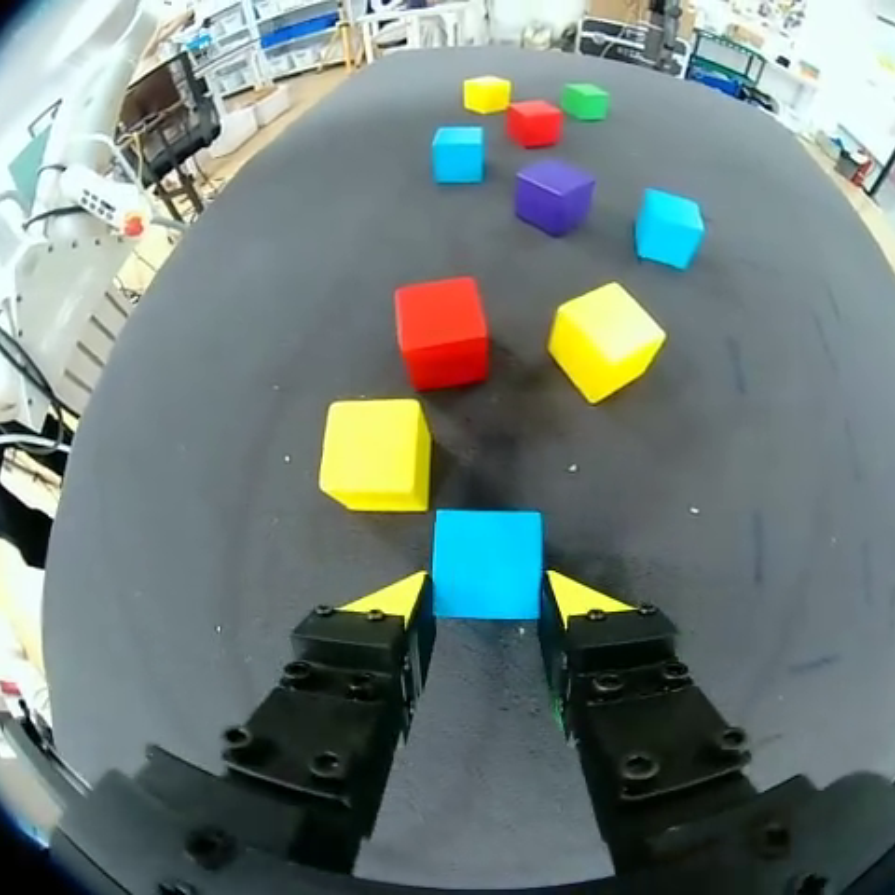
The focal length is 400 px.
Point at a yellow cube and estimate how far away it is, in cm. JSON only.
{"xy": [606, 340], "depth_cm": 13.1}
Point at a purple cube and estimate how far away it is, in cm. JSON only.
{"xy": [552, 196], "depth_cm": 17.1}
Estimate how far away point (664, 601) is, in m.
0.126
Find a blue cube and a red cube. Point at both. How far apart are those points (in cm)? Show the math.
Blue cube: at (485, 567), depth: about 10.0 cm
Red cube: at (440, 316), depth: about 13.3 cm
Difference across the image: about 7.9 cm
Depth difference = 13.3 - 10.0 = 3.3 cm
Distance = sqrt(difference across the image^2 + depth difference^2) = sqrt(7.9^2 + 3.3^2) = 8.6 cm
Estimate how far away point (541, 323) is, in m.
0.171
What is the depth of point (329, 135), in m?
0.256
